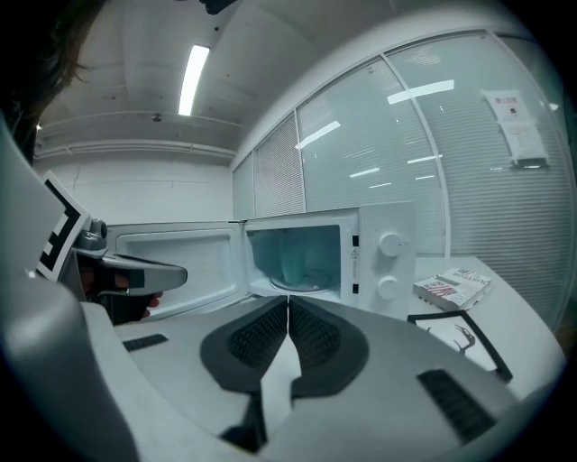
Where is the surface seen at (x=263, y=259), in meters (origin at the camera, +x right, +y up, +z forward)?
(-0.092, -0.112, 0.494)

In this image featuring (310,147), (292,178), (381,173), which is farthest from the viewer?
(292,178)

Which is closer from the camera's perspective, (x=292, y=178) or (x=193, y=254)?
(x=193, y=254)

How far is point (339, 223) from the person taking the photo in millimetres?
275

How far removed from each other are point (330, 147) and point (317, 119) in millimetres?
383

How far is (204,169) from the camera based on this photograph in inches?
106.34

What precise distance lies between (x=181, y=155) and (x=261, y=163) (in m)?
2.149

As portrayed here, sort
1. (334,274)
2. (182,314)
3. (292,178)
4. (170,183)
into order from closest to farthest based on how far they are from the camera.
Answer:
(182,314), (334,274), (292,178), (170,183)

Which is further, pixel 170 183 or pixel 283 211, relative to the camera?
pixel 170 183

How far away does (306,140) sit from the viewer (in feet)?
4.088

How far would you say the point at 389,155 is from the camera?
27.90 inches

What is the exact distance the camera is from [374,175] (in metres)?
0.810

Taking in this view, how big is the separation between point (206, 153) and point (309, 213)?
3297mm

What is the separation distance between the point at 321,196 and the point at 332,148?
43.0 centimetres

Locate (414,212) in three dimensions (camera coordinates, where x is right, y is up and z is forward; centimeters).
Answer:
(20.8, 2.8, 17.7)

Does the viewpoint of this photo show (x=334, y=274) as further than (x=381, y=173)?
No

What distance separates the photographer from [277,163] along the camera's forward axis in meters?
1.641

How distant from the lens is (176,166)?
2.339m

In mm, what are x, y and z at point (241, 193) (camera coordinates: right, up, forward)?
(-926, 702, 2547)

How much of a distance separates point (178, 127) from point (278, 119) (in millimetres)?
2363

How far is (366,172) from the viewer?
85.0 cm

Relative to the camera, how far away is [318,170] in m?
1.170

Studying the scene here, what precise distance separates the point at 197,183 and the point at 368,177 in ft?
10.441
